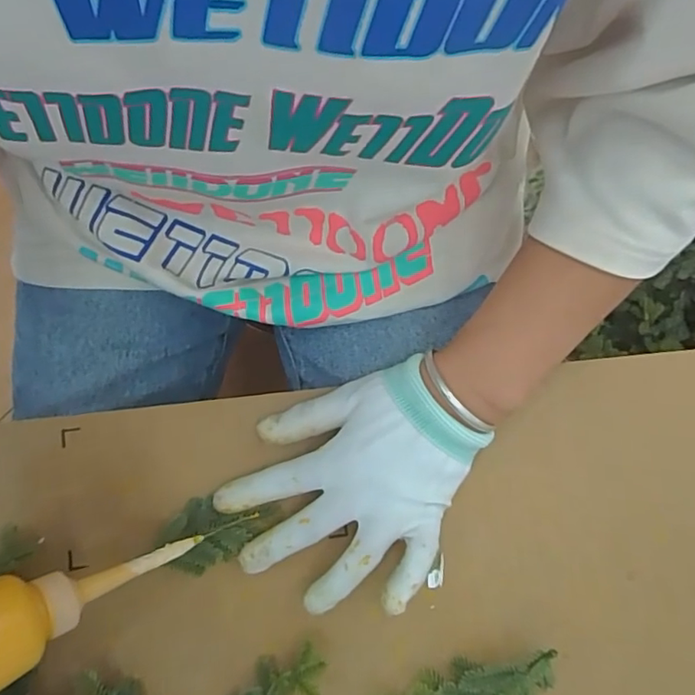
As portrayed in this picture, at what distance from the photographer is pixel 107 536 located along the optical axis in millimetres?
355

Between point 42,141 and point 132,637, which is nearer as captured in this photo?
point 42,141

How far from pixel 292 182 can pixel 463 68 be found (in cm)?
11.9

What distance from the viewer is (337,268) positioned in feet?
1.250

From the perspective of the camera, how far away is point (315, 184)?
0.327 metres

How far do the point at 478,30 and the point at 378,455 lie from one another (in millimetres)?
214

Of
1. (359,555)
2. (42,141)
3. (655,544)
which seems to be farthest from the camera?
(655,544)

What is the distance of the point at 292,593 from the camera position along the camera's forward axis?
14.08 inches

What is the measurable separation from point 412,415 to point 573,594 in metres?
0.162

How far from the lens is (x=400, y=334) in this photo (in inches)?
15.30

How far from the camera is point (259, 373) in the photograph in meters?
0.835

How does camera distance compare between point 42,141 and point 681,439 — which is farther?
point 681,439

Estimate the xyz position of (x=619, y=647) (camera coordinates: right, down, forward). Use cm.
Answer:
(17.1, 19.0, 35.1)

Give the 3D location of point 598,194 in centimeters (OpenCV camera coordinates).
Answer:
(12.7, -7.7, 29.6)

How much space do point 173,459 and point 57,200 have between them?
19.3cm

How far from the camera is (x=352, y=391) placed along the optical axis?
1.162ft

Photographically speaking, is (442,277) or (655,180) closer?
(655,180)

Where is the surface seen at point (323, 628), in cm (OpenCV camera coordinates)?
(-1.5, 18.0, 34.9)

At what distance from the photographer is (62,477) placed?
0.359 metres

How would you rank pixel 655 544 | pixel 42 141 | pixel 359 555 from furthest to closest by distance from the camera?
pixel 655 544 > pixel 359 555 > pixel 42 141

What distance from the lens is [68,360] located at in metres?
0.412

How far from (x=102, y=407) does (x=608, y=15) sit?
39.0cm

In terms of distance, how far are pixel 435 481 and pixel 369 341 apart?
10.8cm
